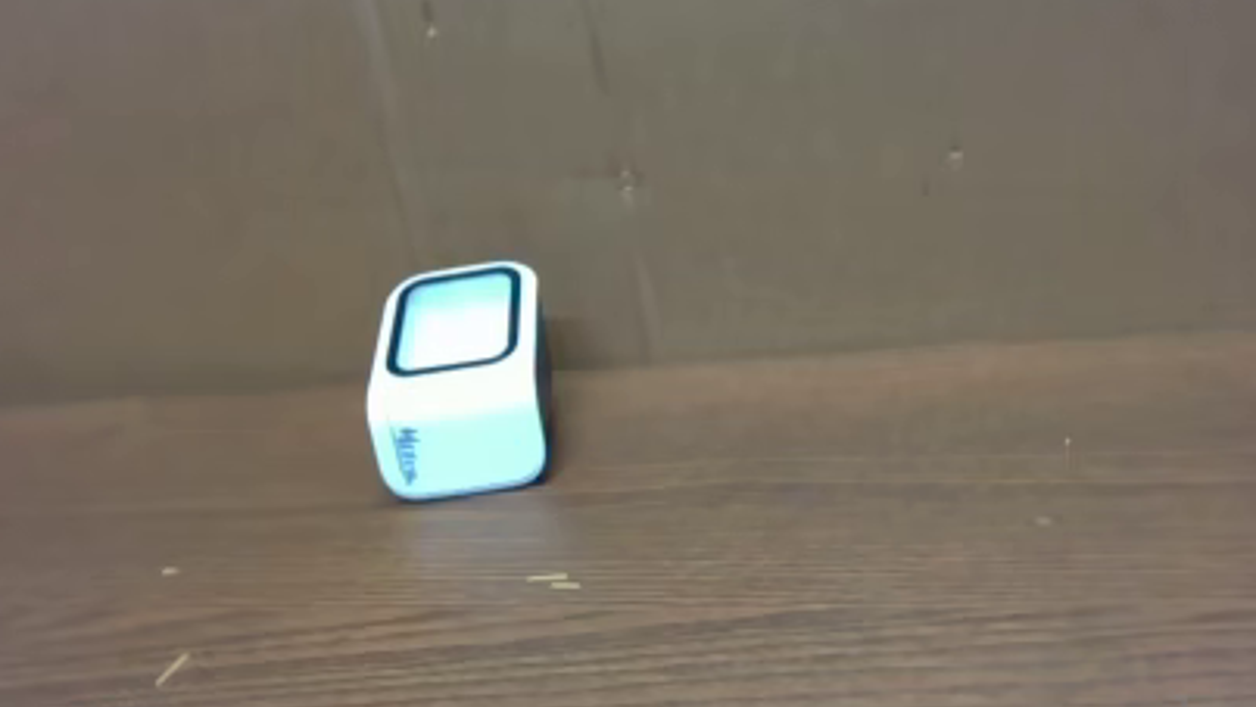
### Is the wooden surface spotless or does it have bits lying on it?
Bits scattered on it

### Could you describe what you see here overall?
A small, pale device with rounded corners and a dark-framed square window sits on a brown wood-grain surface. Behind it is a plain grey-brown backdrop with a few marks on it. Some thin, light-coloured scraps are scattered on the wood.

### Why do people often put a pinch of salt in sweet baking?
A little salt balances the sweetness and brings out the other flavours.

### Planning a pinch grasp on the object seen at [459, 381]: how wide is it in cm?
9.2cm

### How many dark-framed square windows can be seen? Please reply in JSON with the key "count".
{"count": 1}

